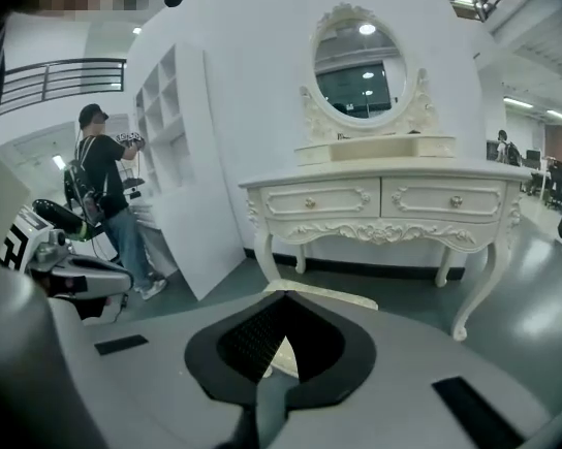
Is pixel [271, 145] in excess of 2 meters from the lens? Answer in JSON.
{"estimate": false}
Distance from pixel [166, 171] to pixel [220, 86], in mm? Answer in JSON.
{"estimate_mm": 839}
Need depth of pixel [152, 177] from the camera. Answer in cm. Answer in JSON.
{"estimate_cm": 118.5}
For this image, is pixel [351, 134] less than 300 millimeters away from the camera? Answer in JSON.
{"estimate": false}
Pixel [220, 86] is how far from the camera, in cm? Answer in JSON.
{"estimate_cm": 77.9}
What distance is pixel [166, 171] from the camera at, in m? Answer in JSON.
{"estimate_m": 1.165}
